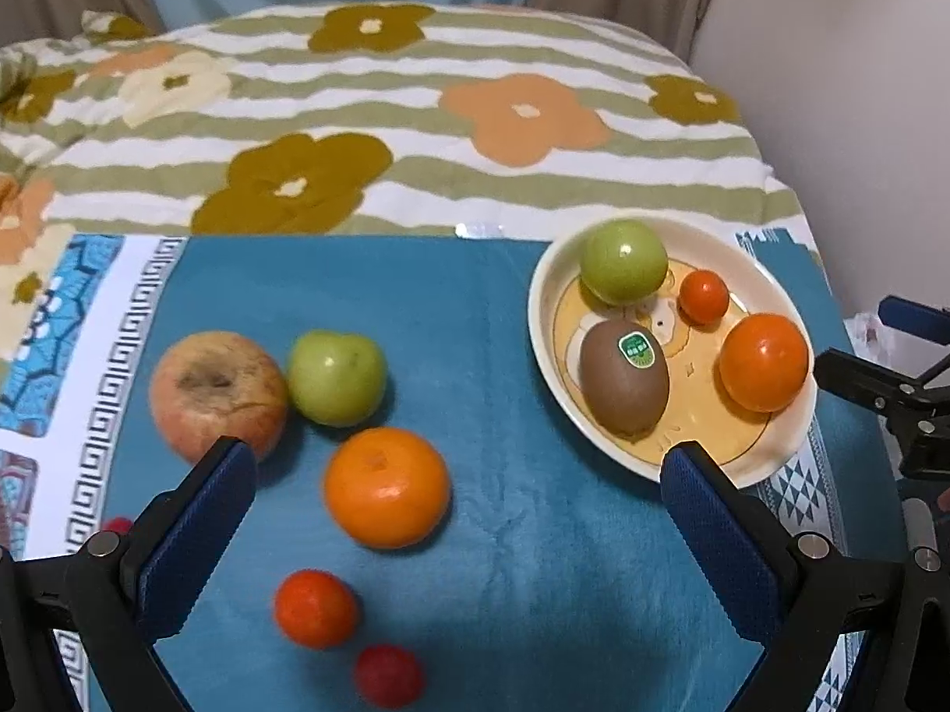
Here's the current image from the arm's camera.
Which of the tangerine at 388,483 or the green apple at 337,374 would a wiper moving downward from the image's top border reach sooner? The green apple
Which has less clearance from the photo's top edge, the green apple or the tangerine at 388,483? The green apple
